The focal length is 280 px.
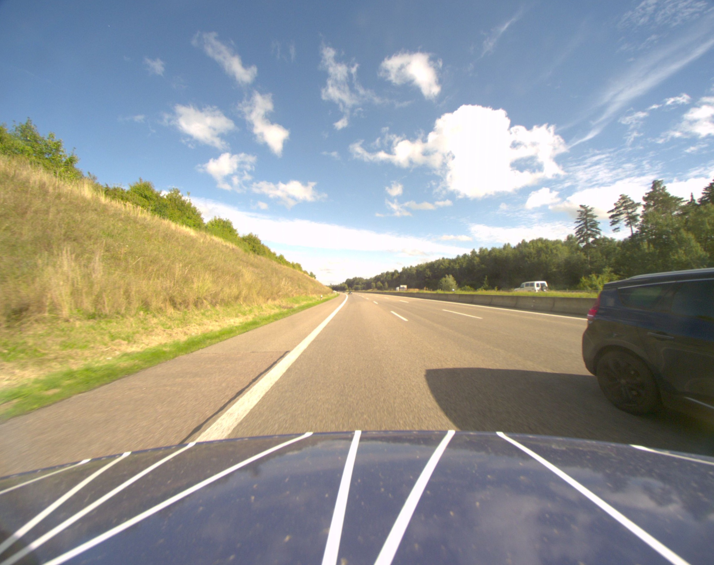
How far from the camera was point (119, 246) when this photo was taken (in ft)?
52.4

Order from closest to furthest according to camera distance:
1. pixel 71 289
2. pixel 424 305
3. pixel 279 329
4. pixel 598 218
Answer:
pixel 71 289 → pixel 279 329 → pixel 424 305 → pixel 598 218

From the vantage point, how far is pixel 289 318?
55.6 ft

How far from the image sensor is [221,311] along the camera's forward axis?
635 inches

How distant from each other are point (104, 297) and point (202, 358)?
209 inches

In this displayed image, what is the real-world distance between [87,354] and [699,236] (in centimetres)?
8105

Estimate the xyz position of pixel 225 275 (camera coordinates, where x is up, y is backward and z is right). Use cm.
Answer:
(53, -2383, -1132)

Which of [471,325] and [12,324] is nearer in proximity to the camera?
[12,324]

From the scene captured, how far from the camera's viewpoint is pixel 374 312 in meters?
19.4

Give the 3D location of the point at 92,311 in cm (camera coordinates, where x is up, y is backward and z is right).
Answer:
(-98, -905, -866)

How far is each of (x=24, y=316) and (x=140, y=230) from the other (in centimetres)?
1745

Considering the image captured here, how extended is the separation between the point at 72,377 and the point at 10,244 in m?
8.47

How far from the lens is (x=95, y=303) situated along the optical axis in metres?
9.20

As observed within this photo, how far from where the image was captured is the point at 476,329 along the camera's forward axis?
10363 mm

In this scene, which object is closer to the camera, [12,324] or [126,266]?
[12,324]

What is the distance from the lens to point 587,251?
7719cm

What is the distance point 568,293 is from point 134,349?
36.1ft

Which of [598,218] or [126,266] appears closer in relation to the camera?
[126,266]

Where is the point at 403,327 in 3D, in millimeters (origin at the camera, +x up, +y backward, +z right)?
(-1904, -11517, 1948)

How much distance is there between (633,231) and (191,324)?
93.5 metres

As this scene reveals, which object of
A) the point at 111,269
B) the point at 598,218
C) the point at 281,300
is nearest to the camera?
the point at 111,269

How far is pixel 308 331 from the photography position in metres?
11.4

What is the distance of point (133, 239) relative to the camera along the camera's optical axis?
18508mm
